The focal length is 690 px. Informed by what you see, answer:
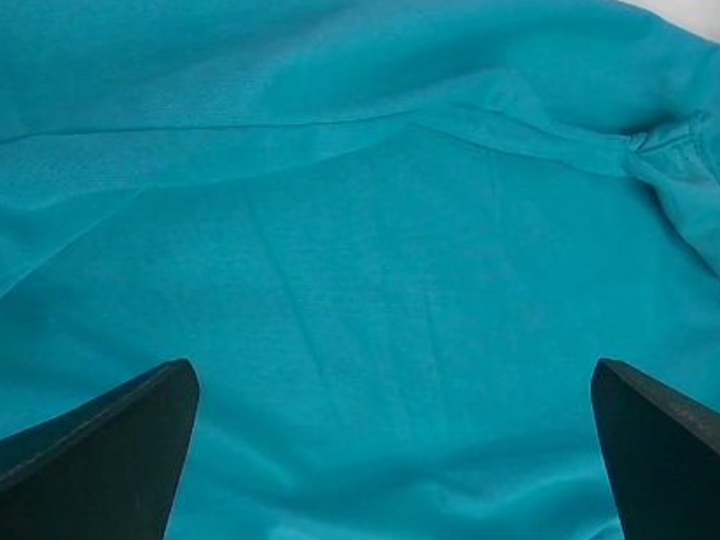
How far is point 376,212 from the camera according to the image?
29.5 cm

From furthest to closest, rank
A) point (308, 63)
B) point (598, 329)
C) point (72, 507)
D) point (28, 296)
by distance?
point (598, 329)
point (308, 63)
point (28, 296)
point (72, 507)

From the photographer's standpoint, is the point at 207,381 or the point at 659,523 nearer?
the point at 659,523

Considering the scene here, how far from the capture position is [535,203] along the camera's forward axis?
34.1 cm

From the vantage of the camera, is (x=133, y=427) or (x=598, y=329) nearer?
(x=133, y=427)

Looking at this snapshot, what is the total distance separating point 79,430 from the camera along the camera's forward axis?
0.334 feet

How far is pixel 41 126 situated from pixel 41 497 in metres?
0.166

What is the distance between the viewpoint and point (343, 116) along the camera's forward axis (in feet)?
0.881

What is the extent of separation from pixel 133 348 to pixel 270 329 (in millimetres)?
52

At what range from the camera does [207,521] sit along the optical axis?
257 mm

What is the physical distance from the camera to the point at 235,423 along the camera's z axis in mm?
264

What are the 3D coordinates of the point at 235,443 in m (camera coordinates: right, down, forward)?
(-0.048, 0.066, 0.263)

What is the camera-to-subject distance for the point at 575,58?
350 mm

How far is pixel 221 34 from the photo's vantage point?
0.256 metres

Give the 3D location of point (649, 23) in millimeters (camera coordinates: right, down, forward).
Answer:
(161, -137, 376)

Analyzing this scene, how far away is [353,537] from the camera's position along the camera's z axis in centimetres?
28.1

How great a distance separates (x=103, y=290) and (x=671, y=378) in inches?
12.90

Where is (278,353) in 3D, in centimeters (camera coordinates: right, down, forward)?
(-3.2, 3.3, 27.3)

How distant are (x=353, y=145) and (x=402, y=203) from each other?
39 millimetres

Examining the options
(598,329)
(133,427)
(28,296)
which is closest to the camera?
(133,427)

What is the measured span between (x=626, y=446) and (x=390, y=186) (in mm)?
189

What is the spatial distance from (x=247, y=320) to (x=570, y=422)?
0.626 feet

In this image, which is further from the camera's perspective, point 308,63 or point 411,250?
point 411,250
